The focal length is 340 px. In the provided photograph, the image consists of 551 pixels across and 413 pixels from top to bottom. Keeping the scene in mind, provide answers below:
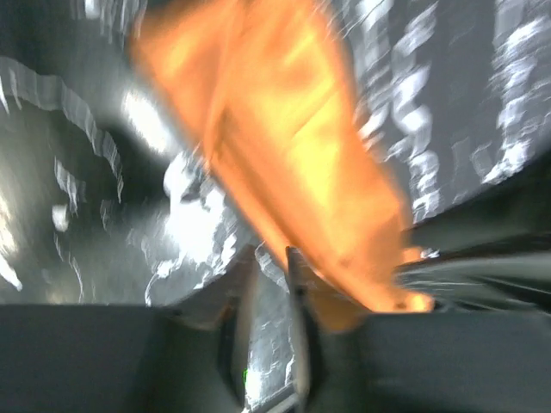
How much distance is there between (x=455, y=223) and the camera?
0.190m

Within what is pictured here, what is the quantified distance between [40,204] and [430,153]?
0.849ft

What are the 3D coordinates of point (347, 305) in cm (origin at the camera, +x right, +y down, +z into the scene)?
(1.7, 2.4, 8.2)

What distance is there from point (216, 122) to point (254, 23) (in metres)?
0.049

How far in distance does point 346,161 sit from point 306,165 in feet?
0.112

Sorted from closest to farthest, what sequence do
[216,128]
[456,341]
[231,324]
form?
[456,341] → [231,324] → [216,128]

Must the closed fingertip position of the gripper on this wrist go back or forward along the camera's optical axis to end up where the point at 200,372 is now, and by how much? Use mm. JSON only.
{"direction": "back", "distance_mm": 93}

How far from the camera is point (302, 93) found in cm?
18.2

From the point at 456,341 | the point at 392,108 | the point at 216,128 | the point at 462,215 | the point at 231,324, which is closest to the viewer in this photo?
the point at 456,341

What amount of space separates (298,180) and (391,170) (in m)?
0.093

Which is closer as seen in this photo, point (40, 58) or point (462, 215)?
point (40, 58)

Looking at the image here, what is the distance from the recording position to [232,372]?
0.080 m

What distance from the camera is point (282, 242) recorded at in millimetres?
207

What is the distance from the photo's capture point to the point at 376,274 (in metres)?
0.230

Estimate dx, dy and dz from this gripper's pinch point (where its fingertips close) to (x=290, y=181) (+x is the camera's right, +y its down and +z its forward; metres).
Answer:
(0.010, -0.035, 0.041)

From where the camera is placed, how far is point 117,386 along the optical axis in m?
0.030

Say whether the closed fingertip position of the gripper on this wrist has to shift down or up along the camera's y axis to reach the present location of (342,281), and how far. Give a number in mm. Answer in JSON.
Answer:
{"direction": "down", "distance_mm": 29}

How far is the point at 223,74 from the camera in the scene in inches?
6.05

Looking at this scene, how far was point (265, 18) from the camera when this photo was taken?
0.158m

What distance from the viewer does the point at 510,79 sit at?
0.290 metres

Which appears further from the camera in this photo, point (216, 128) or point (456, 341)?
point (216, 128)

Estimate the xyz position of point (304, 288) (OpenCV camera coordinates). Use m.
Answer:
(0.008, 0.022, 0.094)

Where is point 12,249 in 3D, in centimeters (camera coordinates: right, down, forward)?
(-11.5, 1.7, 14.4)

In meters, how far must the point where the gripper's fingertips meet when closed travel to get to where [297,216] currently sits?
0.055

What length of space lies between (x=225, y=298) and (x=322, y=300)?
0.025 metres

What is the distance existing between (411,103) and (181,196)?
0.570 feet

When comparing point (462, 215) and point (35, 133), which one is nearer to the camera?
point (35, 133)
